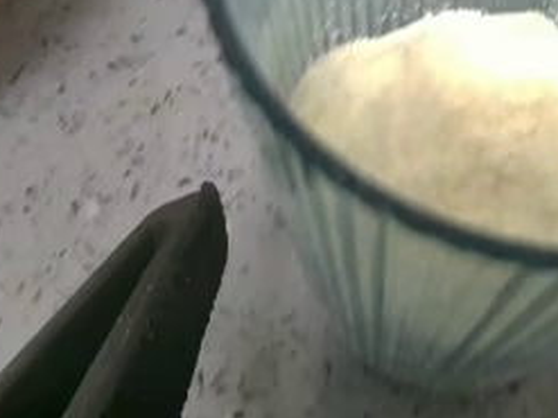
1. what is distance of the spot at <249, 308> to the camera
around 17.9 centimeters
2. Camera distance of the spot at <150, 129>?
around 20.1 centimeters
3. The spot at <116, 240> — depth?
around 18.9 centimeters
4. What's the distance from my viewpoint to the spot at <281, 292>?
around 17.9 centimeters
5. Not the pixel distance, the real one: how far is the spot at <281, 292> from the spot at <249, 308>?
around 0.8 centimeters
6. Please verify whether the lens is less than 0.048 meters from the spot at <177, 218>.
no
